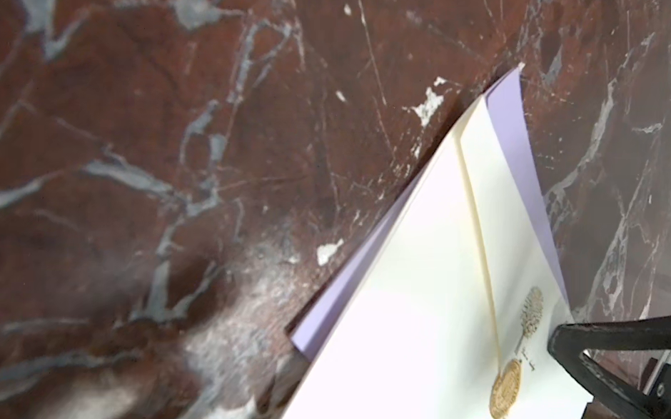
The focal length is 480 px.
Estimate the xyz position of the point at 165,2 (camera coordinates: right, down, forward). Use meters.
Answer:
(-0.029, -0.034, 0.089)

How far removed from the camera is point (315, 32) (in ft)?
0.356

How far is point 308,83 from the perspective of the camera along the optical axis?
11.0 centimetres

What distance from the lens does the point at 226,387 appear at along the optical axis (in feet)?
0.371

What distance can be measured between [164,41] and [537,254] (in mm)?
164

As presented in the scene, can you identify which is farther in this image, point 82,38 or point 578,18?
point 578,18

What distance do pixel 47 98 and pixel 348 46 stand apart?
62mm

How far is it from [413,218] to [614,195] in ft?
0.569

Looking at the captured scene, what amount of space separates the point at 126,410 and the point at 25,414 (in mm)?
16

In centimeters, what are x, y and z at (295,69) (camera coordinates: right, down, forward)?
(-0.8, -2.9, 10.7)

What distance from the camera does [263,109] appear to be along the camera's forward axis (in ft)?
0.344

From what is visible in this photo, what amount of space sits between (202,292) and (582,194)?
0.622 feet

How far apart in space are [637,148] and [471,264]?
0.561 ft

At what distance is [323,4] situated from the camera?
0.108m

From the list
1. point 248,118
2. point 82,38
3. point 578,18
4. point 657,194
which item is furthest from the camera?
point 657,194

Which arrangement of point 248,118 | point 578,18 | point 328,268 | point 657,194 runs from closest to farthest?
point 248,118
point 328,268
point 578,18
point 657,194

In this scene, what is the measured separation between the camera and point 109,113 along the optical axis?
0.087 m

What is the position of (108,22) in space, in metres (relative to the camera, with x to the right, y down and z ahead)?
(-0.036, -0.029, 0.084)

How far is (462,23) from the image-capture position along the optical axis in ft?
0.458

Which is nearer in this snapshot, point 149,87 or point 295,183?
point 149,87

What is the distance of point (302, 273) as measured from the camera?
12.0 centimetres

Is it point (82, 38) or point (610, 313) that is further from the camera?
point (610, 313)

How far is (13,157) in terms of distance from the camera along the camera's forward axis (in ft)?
0.265
